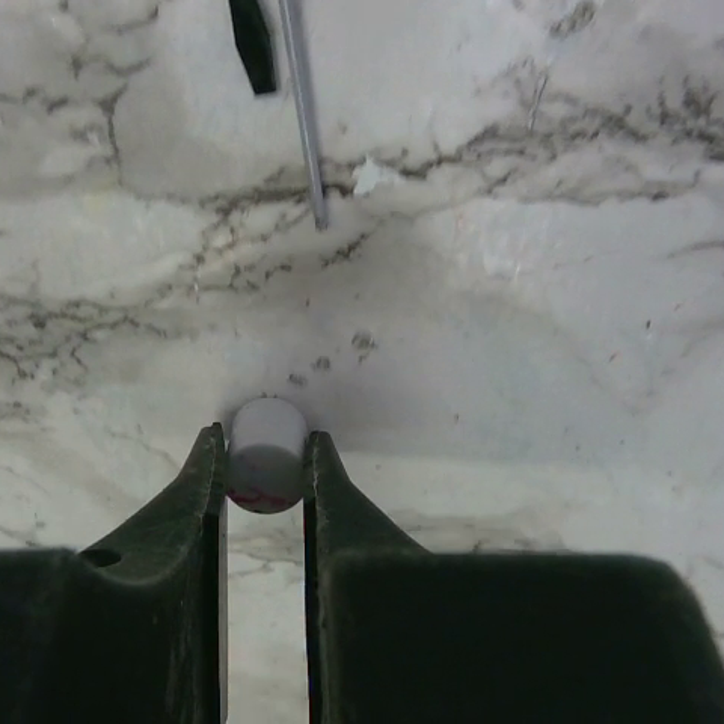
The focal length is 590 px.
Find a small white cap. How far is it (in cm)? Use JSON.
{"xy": [264, 450], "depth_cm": 13.0}
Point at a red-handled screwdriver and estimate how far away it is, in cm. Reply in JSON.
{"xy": [299, 106], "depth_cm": 11.2}
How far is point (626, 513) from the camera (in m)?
0.159
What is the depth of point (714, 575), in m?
0.168
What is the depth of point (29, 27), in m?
0.110
